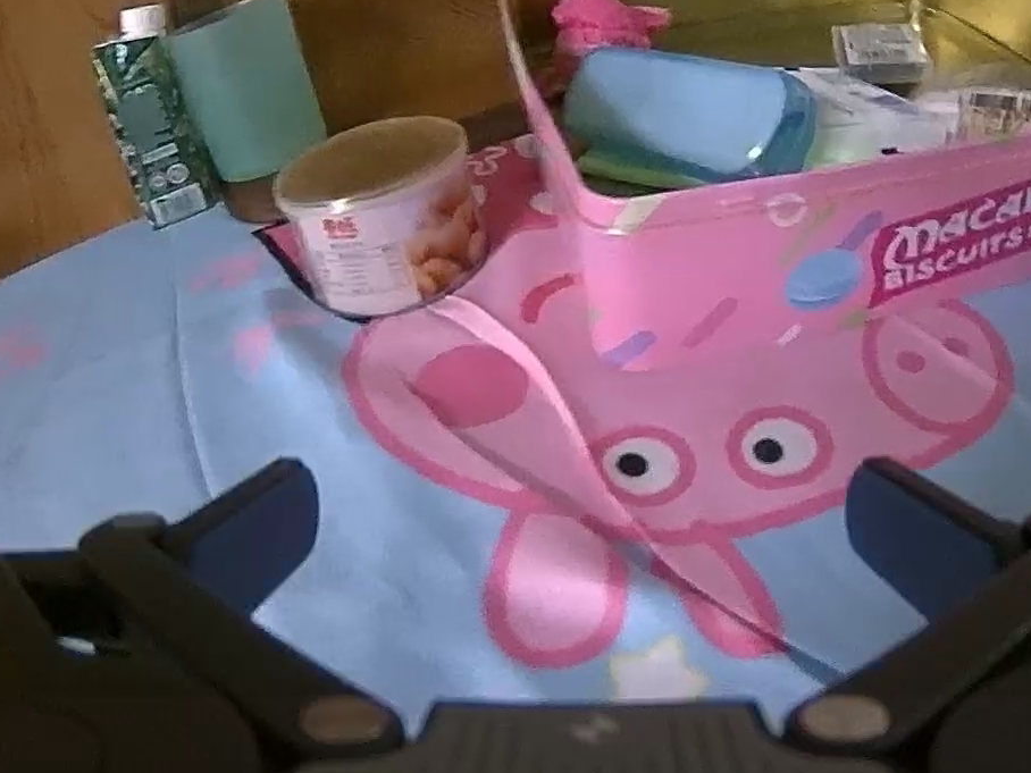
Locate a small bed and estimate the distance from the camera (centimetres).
I don't see any small bed in this image.

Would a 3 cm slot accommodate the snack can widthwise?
No

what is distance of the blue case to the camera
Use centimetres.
36.3 cm

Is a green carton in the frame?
Yes

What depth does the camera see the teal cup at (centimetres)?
46.7 cm

